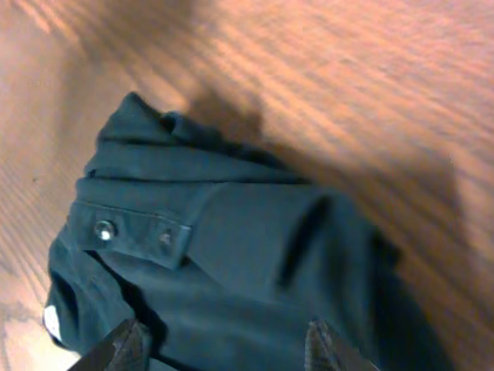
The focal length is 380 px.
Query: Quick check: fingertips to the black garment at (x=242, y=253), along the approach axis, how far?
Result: 7.5 centimetres
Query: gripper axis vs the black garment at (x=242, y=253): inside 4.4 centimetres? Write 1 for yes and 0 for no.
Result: 1
